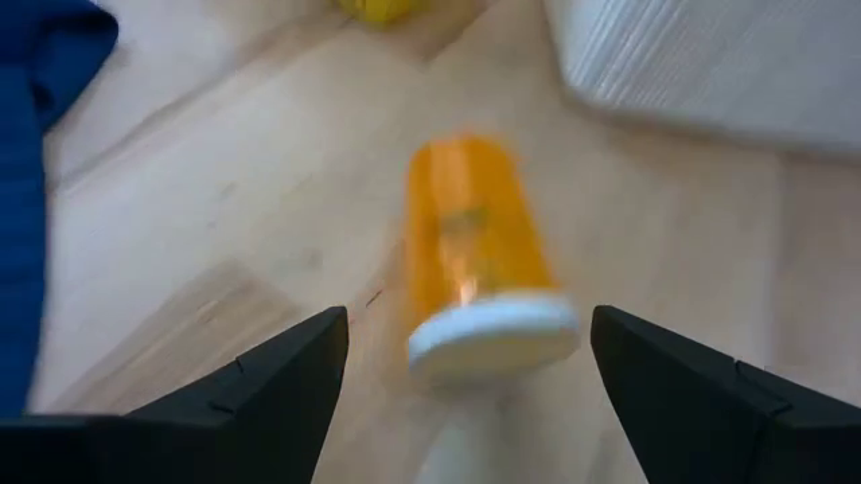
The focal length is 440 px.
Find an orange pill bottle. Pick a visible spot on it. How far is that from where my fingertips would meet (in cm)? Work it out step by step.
Where the fingertips would meet: pixel (474, 322), depth ~ 11.0 cm
Orange pill bottle: pixel (491, 311), depth ~ 9.9 cm
Ahead = object depth - fingertip depth = 9.9 - 11.0 = -1.1 cm
Right of the fingertips ~ 0.3 cm
Down from the fingertips ~ -0.4 cm
Total distance = sqrt(ahead**2 + right**2 + down**2) = sqrt((-1.1)**2 + 0.3**2 + (-0.4)**2) = 1.2 cm
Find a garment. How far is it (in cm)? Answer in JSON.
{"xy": [58, 32], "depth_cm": 15.8}
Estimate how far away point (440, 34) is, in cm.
22.4
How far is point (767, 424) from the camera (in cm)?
5.8
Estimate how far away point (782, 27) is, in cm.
17.1
